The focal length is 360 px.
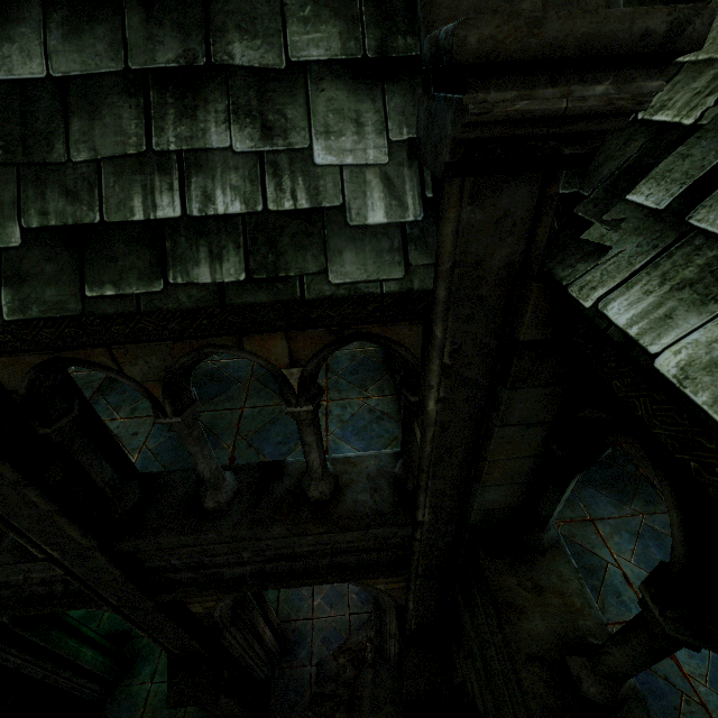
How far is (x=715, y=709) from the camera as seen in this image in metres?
2.83

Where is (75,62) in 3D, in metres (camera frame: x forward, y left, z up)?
(1.83, 1.44, 1.51)

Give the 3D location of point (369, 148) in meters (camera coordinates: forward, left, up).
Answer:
(1.85, -0.06, 1.09)

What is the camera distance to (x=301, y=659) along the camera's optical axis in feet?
24.2

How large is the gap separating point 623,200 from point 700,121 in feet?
1.29

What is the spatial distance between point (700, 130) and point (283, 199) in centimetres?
181

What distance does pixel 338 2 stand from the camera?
6.14ft

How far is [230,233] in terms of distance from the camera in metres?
1.82

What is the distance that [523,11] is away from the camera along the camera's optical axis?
48.5 inches

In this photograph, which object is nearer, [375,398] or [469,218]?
[469,218]

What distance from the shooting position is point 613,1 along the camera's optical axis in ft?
4.08

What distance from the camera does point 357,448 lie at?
16.7ft

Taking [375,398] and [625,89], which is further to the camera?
[375,398]

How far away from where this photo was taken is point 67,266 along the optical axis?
5.86ft

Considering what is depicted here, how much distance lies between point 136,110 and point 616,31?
2049mm

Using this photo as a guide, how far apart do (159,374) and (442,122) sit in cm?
222

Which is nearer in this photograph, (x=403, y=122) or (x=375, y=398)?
(x=403, y=122)

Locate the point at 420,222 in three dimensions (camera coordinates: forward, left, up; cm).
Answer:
(183, -31, 69)

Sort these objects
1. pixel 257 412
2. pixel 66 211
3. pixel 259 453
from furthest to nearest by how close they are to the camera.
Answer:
pixel 257 412 > pixel 259 453 > pixel 66 211

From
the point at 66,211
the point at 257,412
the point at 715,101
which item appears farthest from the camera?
the point at 257,412

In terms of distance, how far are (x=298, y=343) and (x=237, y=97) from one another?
1.37 m

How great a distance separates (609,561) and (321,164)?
4.56 m

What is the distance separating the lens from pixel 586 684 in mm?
2246
